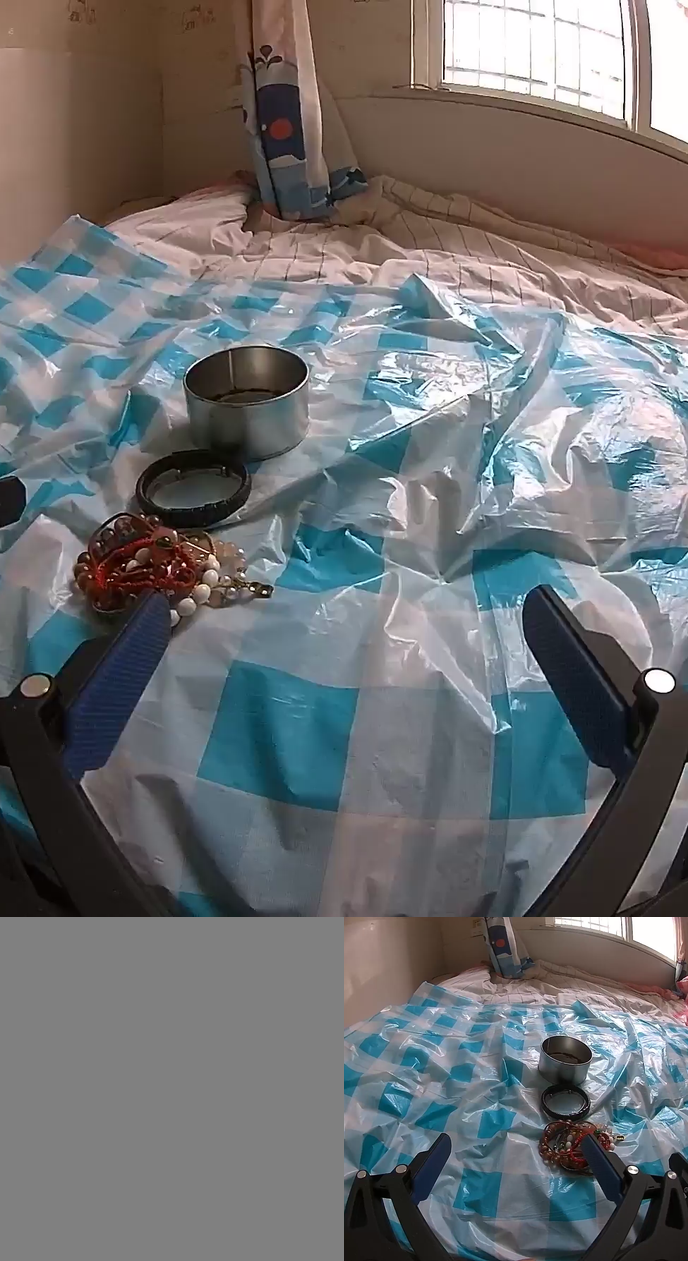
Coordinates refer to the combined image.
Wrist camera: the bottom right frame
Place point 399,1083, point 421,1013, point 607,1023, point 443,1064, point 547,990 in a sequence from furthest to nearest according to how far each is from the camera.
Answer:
1. point 547,990
2. point 607,1023
3. point 421,1013
4. point 443,1064
5. point 399,1083

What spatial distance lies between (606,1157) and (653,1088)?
292 mm

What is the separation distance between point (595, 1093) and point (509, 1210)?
22.3 cm

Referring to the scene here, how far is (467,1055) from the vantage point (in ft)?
1.11

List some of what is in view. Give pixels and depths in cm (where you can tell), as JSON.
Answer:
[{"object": "beads", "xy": [569, 1144]}, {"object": "tin", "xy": [565, 1060]}, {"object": "plastic sheet", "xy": [410, 1075], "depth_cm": 26.1}, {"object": "black bracelet", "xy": [565, 1102]}]

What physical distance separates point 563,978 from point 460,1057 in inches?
34.63

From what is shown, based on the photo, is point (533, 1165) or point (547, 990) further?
point (547, 990)

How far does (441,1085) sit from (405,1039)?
5.69 inches

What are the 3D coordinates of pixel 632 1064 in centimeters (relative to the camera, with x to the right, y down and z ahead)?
(25.1, -5.4, 28.5)

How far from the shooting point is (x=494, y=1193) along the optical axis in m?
0.16

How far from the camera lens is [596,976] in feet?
2.65

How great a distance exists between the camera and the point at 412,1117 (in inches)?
8.91

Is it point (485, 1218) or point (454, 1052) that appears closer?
point (485, 1218)

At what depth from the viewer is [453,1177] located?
171 mm

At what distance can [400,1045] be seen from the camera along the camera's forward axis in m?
0.27

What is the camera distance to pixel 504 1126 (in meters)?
0.22

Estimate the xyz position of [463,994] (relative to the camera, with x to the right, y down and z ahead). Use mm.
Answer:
(-214, -384, 560)

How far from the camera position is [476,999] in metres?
0.61
